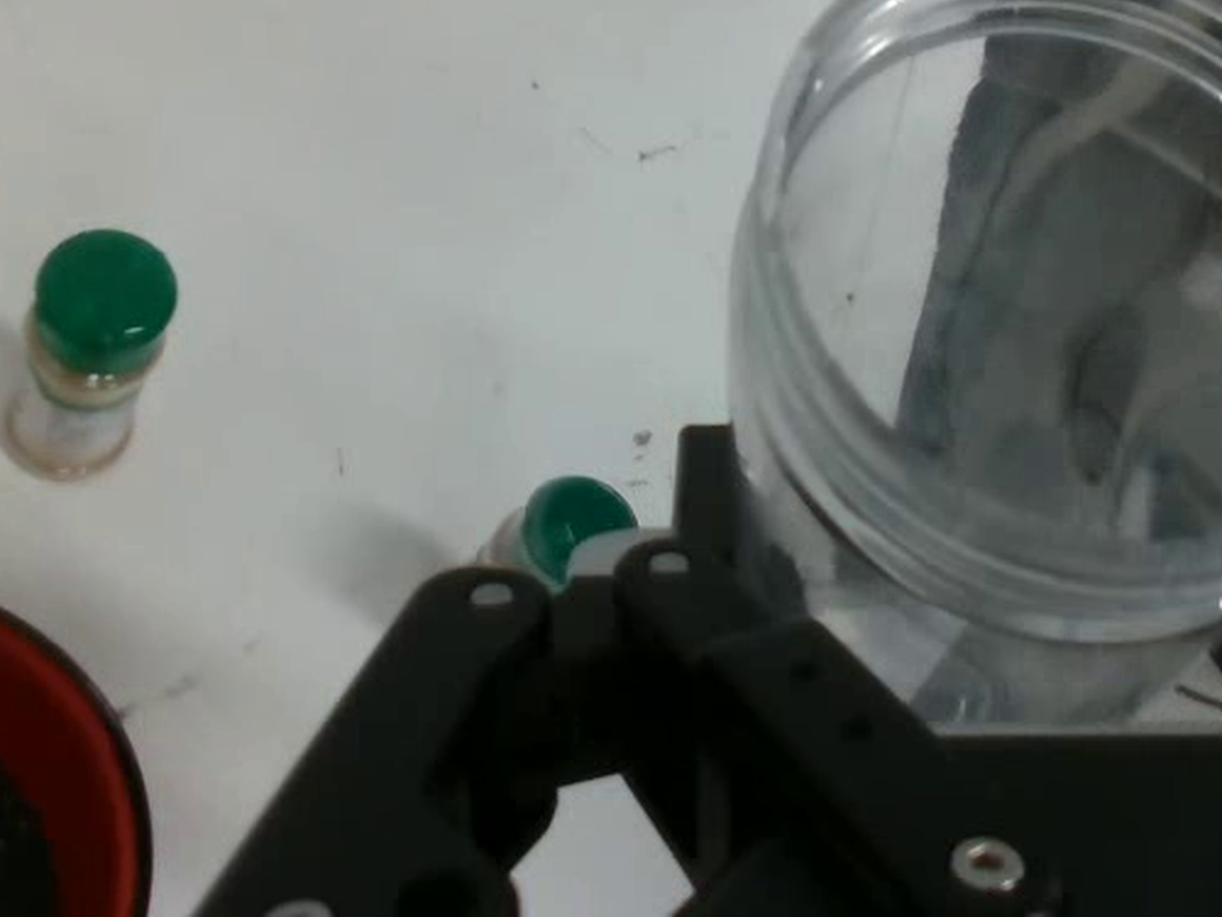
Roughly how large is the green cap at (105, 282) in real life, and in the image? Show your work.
Actual size ≈ 4.0 cm
Edges: (105, 231), (105, 372)
Size in the image = 372 - 231 = 141 px
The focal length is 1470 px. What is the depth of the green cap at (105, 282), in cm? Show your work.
Depth = focal length · actual size / size in the image = 1470 · 4.0 / 141 = 41.7 cm
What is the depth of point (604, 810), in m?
0.512
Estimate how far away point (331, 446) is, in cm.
52.9
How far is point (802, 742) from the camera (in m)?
0.107
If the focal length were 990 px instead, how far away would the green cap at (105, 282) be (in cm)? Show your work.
Depth = focal length · actual size / size in the image = 990 · 4.0 / 141 = 28.1 cm
